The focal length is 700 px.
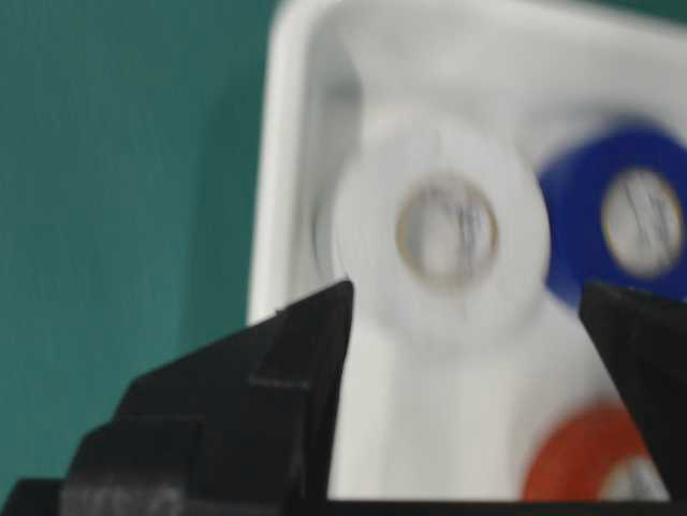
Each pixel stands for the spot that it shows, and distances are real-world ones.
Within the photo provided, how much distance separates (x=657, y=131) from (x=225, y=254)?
0.158 m

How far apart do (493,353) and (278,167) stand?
0.114m

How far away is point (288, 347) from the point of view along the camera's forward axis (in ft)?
0.343

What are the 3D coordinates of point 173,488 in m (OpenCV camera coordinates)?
(-0.017, 0.023, 0.071)

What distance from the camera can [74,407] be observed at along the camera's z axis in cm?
20.5

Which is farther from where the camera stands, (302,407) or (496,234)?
(496,234)

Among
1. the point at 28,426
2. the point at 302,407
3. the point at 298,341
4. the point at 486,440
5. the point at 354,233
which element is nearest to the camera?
the point at 302,407

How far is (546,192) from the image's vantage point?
24.2 centimetres

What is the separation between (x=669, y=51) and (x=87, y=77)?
0.608 feet

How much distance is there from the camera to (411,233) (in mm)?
227

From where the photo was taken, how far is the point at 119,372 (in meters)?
0.209

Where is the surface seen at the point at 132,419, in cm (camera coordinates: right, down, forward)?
(-2.4, 1.8, 8.2)

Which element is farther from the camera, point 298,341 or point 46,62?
point 46,62

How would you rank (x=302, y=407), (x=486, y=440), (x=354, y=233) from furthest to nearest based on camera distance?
(x=486, y=440) > (x=354, y=233) > (x=302, y=407)

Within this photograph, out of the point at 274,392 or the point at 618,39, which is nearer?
the point at 274,392

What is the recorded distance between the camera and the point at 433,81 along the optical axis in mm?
235

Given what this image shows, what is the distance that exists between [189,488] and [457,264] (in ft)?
0.554

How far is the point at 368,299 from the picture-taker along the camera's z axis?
22.6 cm

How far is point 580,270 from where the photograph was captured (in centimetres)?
23.6

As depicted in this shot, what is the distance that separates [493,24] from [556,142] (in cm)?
6.6

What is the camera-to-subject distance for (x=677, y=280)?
0.806ft

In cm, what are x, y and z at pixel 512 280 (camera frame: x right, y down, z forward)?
(5.9, 0.4, 23.5)

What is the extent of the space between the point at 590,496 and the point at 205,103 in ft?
0.603
